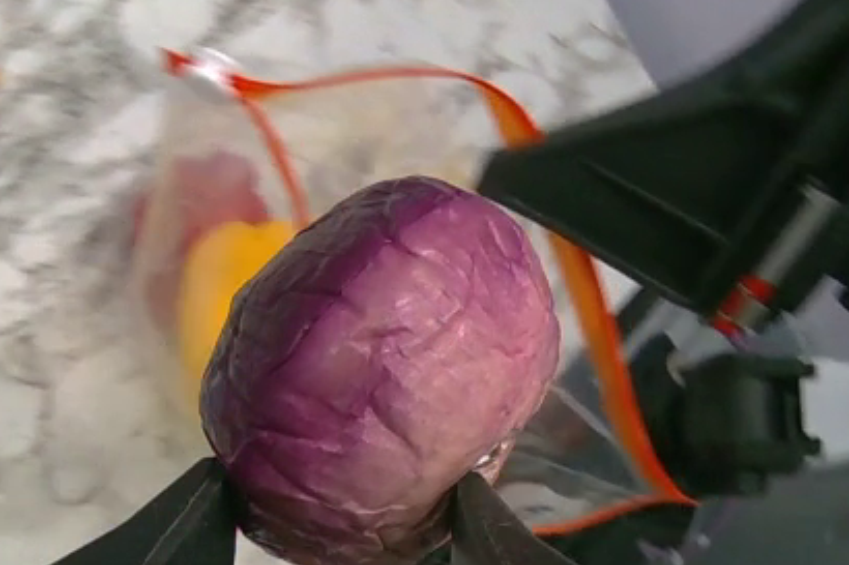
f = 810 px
Query: Is the width of the purple-pink food above 20 cm?
Result: no
